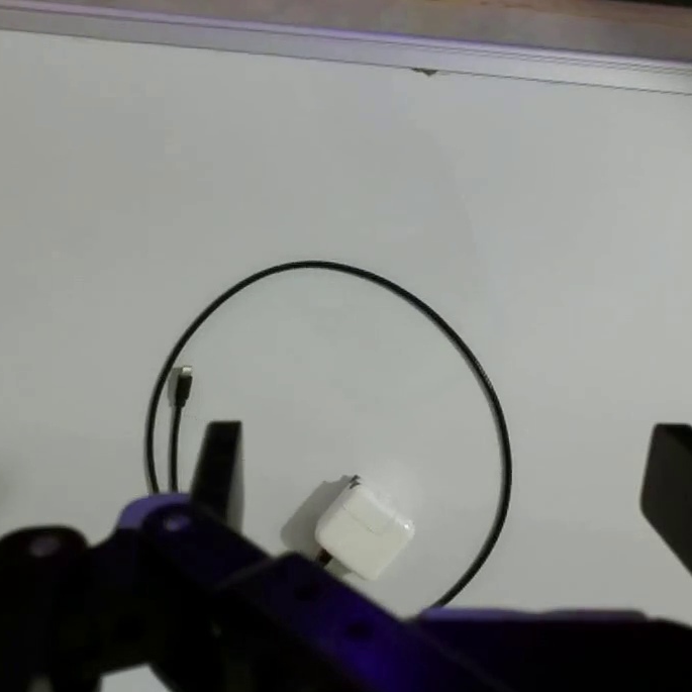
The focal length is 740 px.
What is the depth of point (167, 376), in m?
0.452
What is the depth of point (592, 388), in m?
0.432
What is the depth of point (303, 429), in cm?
44.9
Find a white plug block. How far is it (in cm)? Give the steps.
Location: (366, 530)
Edges: (330, 504), (394, 560)
Span in pixels = √((394 - 330)² + (560 - 504)²) = 85 px
Real span ≈ 4.8 cm
Depth = focal length × real span / span in pixels = 740 × 4.8 / 85 = 41.8 cm
